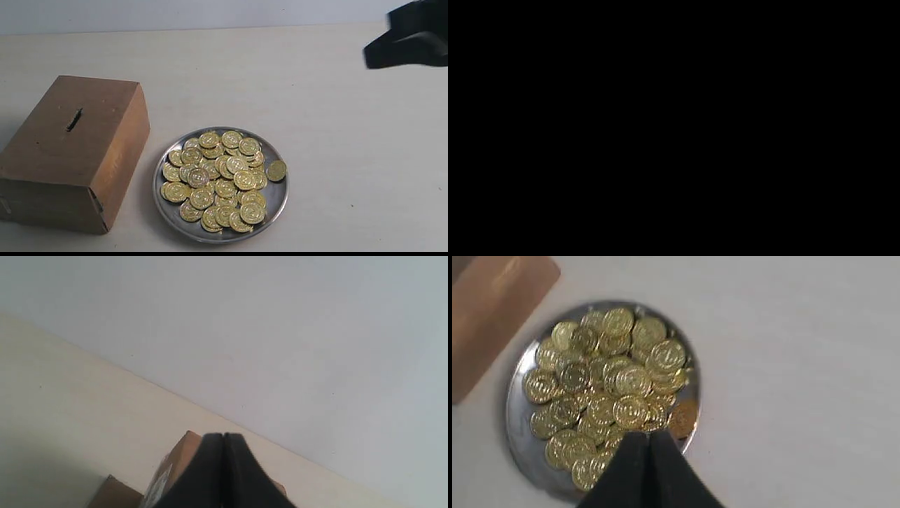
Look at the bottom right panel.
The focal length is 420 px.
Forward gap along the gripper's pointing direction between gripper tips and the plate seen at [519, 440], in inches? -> Close to 9.9 inches.
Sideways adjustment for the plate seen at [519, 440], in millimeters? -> Maybe 121 millimeters to the left.
